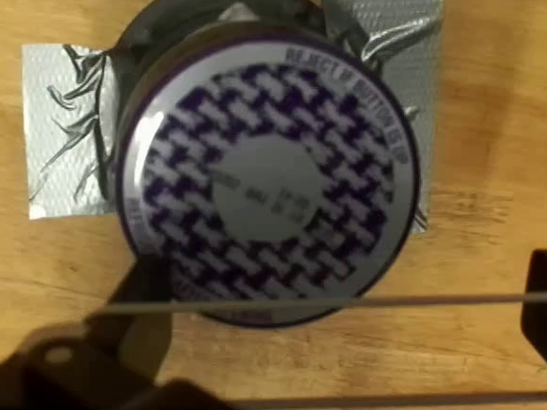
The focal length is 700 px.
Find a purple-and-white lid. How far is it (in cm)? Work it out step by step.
Location: (267, 163)
Endpoints: (117, 172), (417, 166)
Size in pixels = √((417 − 117)² + (172 − 166)²) = 300 px
Real size ≈ 6.0 cm
Depth = focal length × real size / size in pixels = 700 × 6.0 / 300 = 14.0 cm
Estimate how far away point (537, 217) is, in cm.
28.9
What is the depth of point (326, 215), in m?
0.14
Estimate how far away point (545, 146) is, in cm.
28.2
